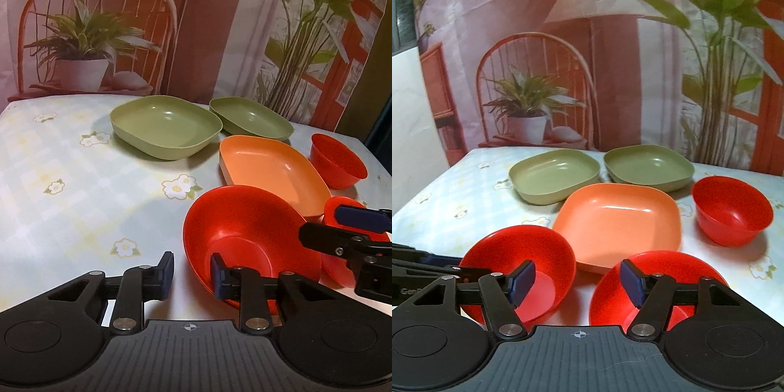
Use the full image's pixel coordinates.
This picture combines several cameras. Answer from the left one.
How far does the camera sit from the point at (302, 35)? Report lengths in mm.
Answer: 388
How far off is the tablecloth at (59, 187) from the point at (145, 87)? Report lengths in mm.
Answer: 371
What distance is the point at (214, 39) from the camera at? Report lengths in mm.
Answer: 412
By how much does the camera's distance to the point at (145, 87) exceed its distance to the point at (281, 256)? Report lengths in mm.
Answer: 303
The point at (214, 39) and the point at (281, 256): distance? Report lengths in mm.
Answer: 462
